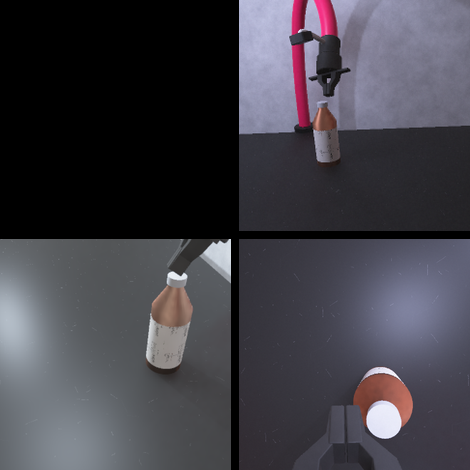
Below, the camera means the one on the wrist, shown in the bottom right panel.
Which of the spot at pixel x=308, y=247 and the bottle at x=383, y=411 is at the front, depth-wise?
bottle at x=383, y=411

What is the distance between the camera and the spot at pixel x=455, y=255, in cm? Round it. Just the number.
33

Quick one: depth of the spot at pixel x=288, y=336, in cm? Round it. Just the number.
37

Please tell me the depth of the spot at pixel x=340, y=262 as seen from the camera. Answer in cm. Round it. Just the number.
35

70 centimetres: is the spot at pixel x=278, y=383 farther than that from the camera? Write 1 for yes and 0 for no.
0

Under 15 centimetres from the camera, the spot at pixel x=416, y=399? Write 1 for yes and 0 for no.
0

